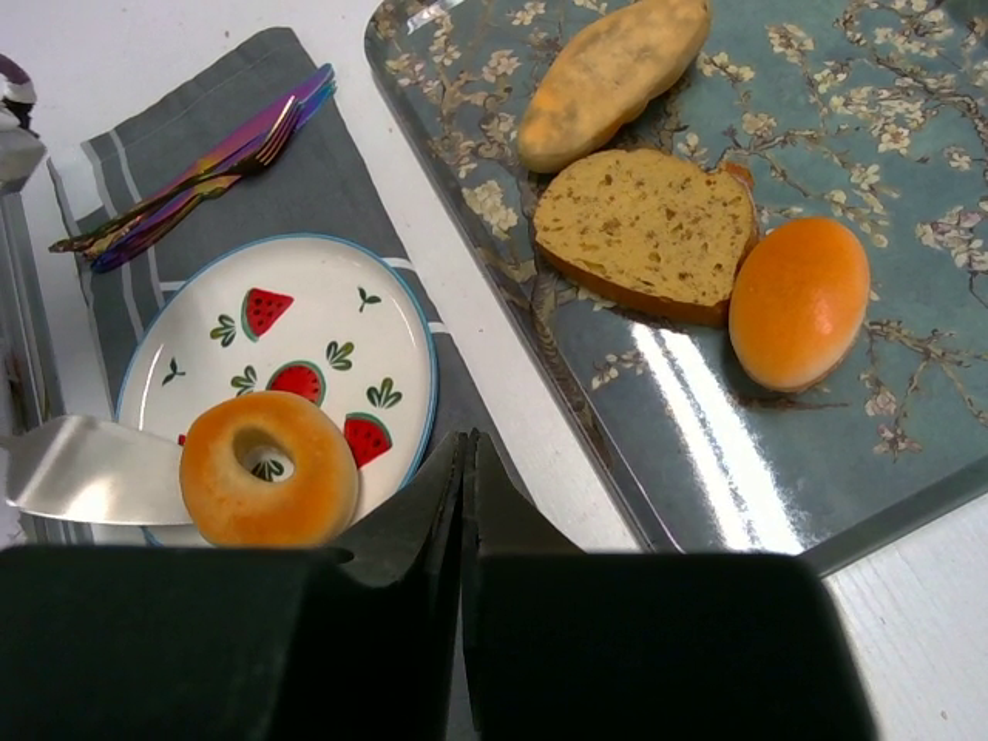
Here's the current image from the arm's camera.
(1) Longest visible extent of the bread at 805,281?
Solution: 8.3 cm
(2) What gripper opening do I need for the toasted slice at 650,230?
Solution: 10.9 cm
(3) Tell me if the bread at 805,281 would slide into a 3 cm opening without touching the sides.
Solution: no
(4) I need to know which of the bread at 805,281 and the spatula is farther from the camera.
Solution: the spatula
